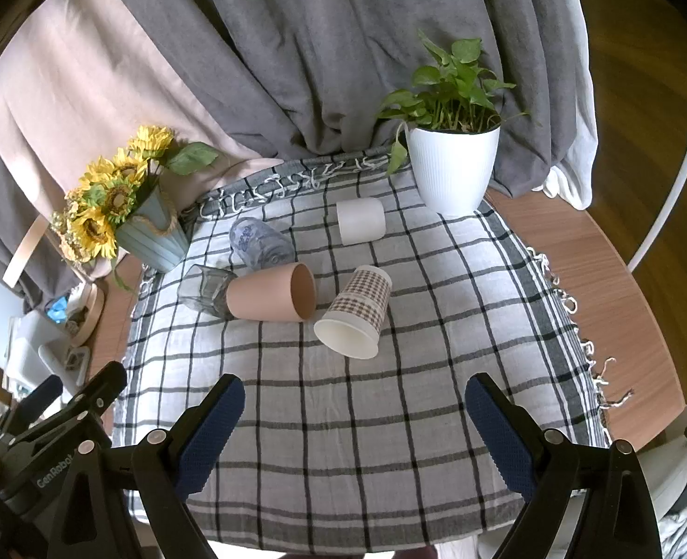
Quick one: point 385,540 nearer the lens than point 528,153? True or false?
true
Quick one: point 253,214 nearer the lens than point 132,187? True or false?
false
Quick one: point 221,521 nearer the lens than point 453,261? True or false?
true
Compute the norm of the vector from point 132,187 to point 453,261. (in cm)
I'd say 48.3 centimeters.
Tell me the distance from the camera to point 339,267. (in cm)
Point 339,267 sits about 41.4 centimeters away.
What is the true 3D distance from point 528,153 to point 339,267? (in cm)
About 37.1 centimeters apart.
